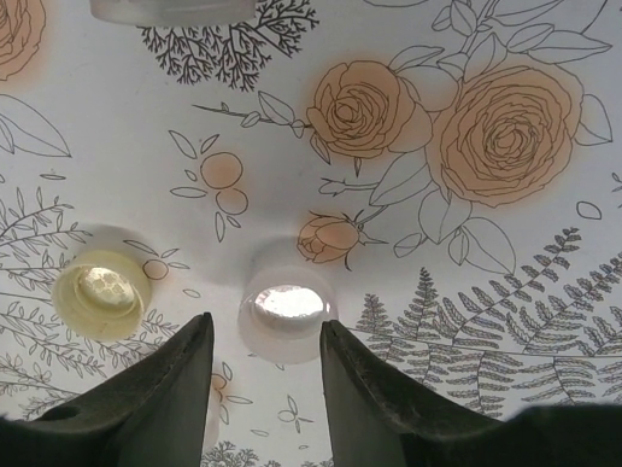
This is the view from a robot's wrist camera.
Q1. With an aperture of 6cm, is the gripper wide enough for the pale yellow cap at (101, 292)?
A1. Yes

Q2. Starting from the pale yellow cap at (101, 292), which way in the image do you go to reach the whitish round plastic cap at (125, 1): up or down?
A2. Up

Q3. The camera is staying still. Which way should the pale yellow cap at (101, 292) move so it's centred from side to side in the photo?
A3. Right

